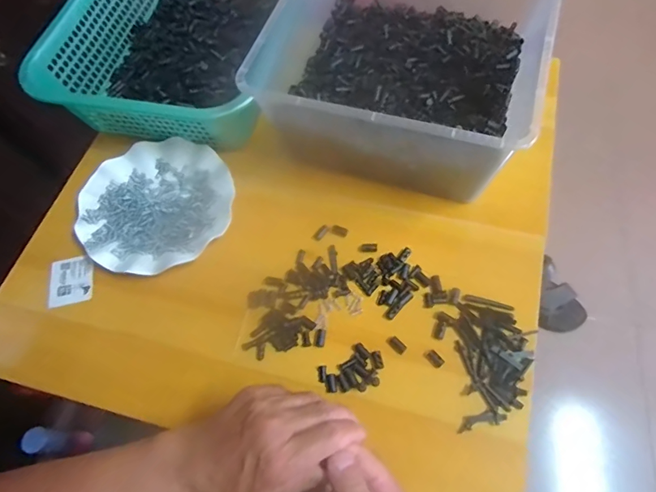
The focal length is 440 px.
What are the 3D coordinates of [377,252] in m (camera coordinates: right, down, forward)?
(0.057, 0.008, 0.506)

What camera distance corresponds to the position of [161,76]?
0.625 meters

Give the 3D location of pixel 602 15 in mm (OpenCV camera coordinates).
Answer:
(792, -663, 1250)

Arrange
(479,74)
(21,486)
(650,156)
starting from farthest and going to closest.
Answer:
(650,156) > (479,74) > (21,486)

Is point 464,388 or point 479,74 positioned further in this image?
point 479,74

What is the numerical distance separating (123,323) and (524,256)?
0.449 meters

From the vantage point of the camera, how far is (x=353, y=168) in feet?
1.836

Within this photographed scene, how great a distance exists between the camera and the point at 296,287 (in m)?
0.495

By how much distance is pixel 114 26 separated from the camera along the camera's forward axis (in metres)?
0.660

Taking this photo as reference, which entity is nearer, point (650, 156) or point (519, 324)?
point (519, 324)

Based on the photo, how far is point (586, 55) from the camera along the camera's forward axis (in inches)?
47.49

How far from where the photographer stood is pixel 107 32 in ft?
2.128

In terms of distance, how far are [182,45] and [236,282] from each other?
1.217ft

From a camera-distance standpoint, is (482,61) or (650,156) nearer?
(482,61)

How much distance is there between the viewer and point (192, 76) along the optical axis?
607mm

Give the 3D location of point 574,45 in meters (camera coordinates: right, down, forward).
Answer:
(0.687, -0.557, 1.210)

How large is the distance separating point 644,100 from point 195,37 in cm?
117.0

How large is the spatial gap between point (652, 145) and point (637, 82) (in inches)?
7.32

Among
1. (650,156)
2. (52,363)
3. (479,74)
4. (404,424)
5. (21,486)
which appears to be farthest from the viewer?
(650,156)

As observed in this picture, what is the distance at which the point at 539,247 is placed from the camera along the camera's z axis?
496 millimetres

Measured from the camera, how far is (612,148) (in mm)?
1185

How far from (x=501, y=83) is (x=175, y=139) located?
0.419 m

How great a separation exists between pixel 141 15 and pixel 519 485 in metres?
0.795
